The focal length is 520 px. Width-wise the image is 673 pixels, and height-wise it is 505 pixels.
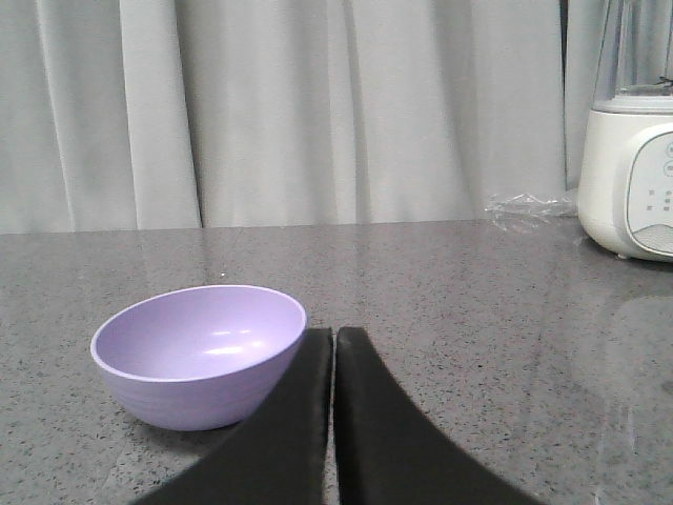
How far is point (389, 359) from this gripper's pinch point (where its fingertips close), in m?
0.290

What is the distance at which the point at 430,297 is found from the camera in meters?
0.512

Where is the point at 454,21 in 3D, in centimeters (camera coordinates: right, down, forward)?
(16.9, -30.4, 74.3)

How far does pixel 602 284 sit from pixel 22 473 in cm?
51.0

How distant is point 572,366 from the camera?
0.385 m

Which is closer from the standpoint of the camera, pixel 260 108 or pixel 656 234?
pixel 656 234

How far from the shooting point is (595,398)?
34.7 centimetres

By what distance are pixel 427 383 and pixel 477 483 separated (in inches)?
12.48

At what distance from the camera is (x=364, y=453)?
0.229ft

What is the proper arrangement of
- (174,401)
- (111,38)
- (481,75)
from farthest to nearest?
1. (481,75)
2. (111,38)
3. (174,401)

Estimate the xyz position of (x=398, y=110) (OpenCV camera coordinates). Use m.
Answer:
(0.091, -0.182, 0.759)

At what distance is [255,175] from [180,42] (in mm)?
207

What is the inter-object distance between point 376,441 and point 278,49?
723 millimetres

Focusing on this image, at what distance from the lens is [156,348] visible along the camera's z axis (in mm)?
367

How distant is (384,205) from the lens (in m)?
0.797

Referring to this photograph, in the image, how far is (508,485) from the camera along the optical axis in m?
0.064

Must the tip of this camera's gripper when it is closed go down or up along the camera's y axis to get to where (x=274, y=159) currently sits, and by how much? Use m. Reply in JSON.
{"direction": "up", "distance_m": 0.144}

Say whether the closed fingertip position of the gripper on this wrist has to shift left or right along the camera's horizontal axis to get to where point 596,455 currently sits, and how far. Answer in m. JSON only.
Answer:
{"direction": "right", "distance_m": 0.147}

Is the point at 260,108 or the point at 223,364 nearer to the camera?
the point at 223,364

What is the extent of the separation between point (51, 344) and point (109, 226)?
0.372 meters

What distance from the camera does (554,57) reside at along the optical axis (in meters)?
0.735

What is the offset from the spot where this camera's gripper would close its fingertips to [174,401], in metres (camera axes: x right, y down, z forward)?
(-0.086, 0.058, 0.159)

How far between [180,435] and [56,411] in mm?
95

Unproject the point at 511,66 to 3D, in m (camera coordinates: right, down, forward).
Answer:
(0.253, -0.244, 0.755)

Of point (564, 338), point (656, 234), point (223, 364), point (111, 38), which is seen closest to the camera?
point (223, 364)

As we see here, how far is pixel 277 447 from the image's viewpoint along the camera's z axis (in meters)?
0.071

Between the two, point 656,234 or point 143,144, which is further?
point 143,144
